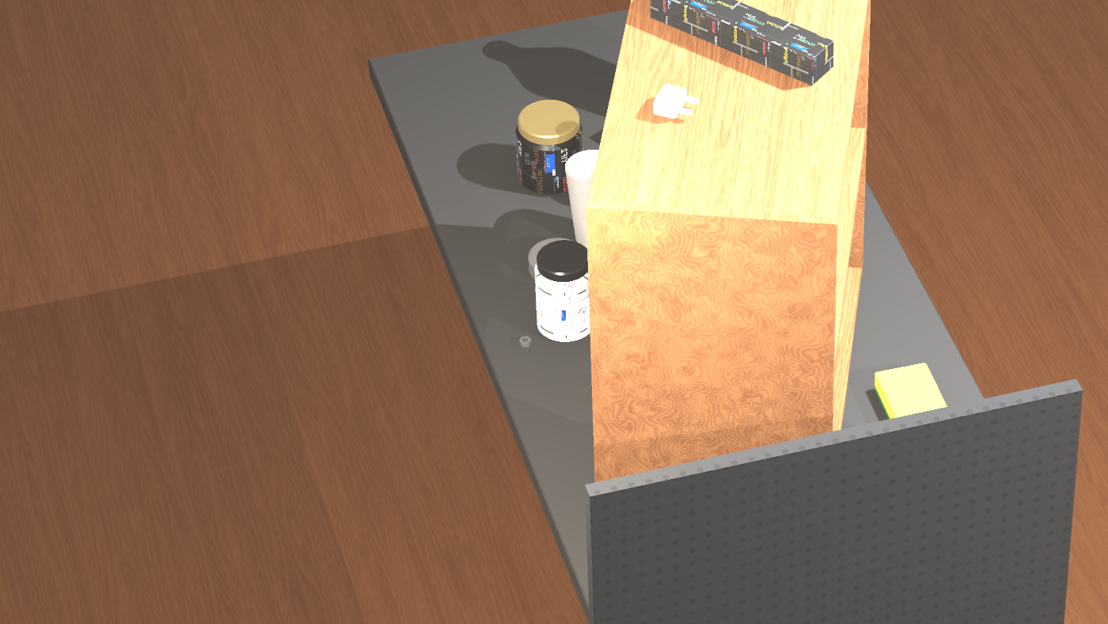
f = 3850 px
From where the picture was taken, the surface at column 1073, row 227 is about 6.27 metres away.
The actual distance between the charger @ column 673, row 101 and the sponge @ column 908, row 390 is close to 0.53 metres.
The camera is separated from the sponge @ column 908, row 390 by 4.63 metres.
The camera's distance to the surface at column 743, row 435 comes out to 4.42 metres.
